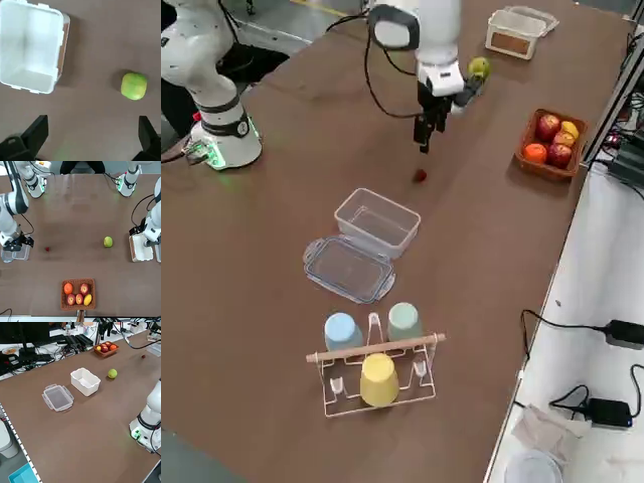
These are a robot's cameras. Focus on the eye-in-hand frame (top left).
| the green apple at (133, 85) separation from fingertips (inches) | 12 |
